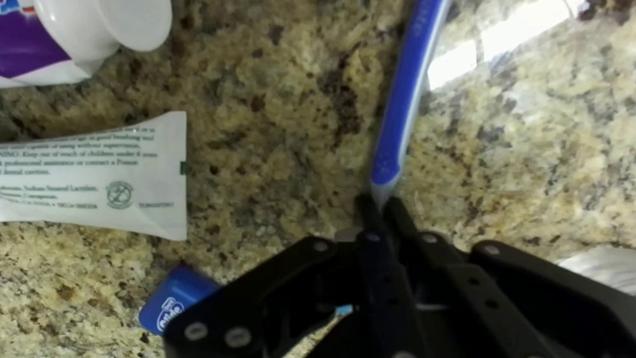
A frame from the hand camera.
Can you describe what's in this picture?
A black gripper is at a long blue object on a speckled stone counter, with white tubes and a small blue item nearby.
how far away is the point @ x=409, y=95 from the camera in this shot
A rough figure will do. Reply in plain English.
The depth is 6 in.
distance the surface at x=338, y=202 and the point @ x=409, y=95
A rough figure will do. Reply in plain English.
Looks like 2 in.
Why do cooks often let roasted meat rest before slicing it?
Resting helps the meat keep more of its juices when it is cut.
In this picture, how far from the camera is the surface at x=366, y=33? A rough figure will do. Reply in plain English.
I'd say 6 in.
In terms of distance from the camera, does the surface at x=559, y=342 exceed the white tube @ x=90, y=180? (yes/no)
no
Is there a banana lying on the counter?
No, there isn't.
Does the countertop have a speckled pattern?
Yes, it does.
